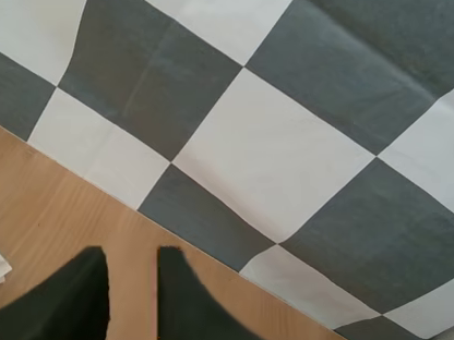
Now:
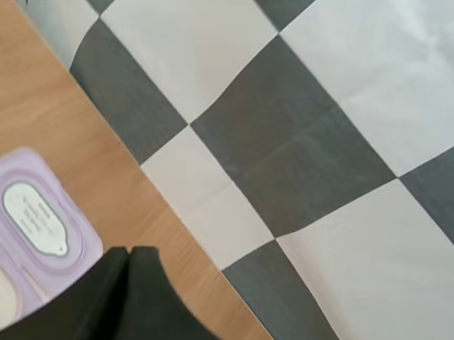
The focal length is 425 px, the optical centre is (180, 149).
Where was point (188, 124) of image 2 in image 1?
[56, 86]
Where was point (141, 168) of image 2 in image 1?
[28, 143]
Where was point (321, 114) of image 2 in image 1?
[163, 33]
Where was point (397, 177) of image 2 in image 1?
[243, 66]
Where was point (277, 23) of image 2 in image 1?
out of view
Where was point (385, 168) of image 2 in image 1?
[231, 61]
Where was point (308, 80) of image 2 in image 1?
[140, 5]
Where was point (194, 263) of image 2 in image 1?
[109, 211]
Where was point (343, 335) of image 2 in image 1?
[254, 221]
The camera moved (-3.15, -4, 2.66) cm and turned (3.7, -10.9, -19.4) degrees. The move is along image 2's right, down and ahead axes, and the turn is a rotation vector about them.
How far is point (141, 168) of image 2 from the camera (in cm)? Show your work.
Match in image 1: (28, 143)
Lens distortion: small
Without the rotation = (28, 143) rotated by (-3.7, 10.9, 19.4) degrees = (119, 135)
Shift in y = 135 - 168 = -33 px
Pixels from centre = 135 - 149 = -14 px
Depth = (focal length * move down - pixels from centre * move ahead) / shift = (425 * (-4) - (-14) * 2.66) / (-33) = (-1700 - (-37.24)) / (-33) = -1662.76 / (-33) = 50.4 cm
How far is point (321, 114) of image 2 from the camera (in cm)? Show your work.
Match in image 1: (163, 33)
Lens distortion: small
Without the rotation = (163, 33) rotated by (-3.7, 10.9, 19.4) degrees = (278, 74)
Shift in x = 278 - 321 = -43 px
Pixels from centre = 278 - 180 = 98 px
Depth = (focal length * move right - pixels from centre * move ahead) / shift = (425 * (-3.15) - 98 * 2.66) / (-43) = (-1338.75 - 260.68) / (-43) = -1599.43 / (-43) = 37.2 cm
